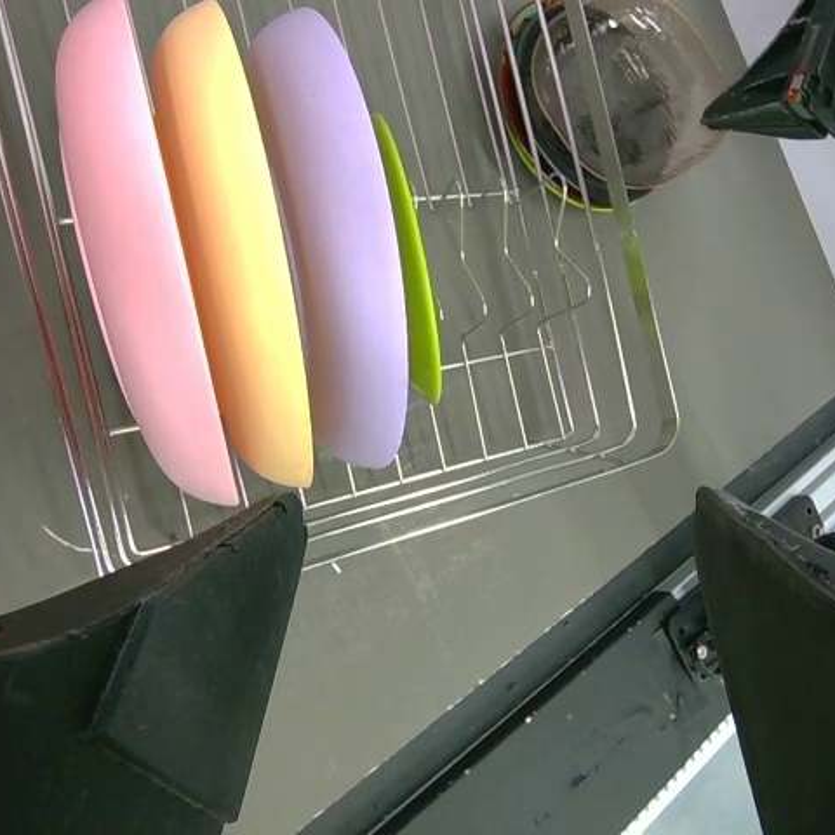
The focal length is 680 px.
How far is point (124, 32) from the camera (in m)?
0.204
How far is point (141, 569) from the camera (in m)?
0.099
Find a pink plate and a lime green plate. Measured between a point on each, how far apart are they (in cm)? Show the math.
Pink plate: at (117, 181), depth: about 18.9 cm
Lime green plate: at (425, 369), depth: about 32.8 cm
Gap in the image plane: about 8.5 cm
Depth gap = 32.8 - 18.9 = 13.9 cm
Distance = sqrt(gap in the image plane^2 + depth gap^2) = sqrt(8.5^2 + 13.9^2) = 16.3 cm
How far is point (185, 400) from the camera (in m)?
0.210
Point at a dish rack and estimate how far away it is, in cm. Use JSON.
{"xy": [557, 378], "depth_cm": 49.9}
